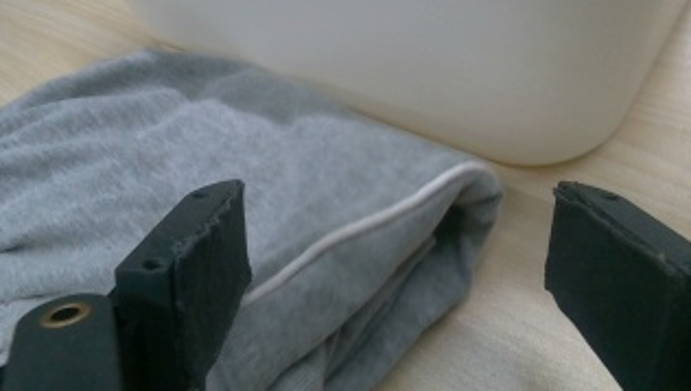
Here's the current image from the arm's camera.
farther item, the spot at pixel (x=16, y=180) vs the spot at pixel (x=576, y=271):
spot at pixel (x=16, y=180)
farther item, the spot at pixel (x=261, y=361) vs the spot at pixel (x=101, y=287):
spot at pixel (x=101, y=287)
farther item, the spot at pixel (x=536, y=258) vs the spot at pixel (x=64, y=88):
spot at pixel (x=64, y=88)
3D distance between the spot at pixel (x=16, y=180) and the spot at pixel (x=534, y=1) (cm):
20.1
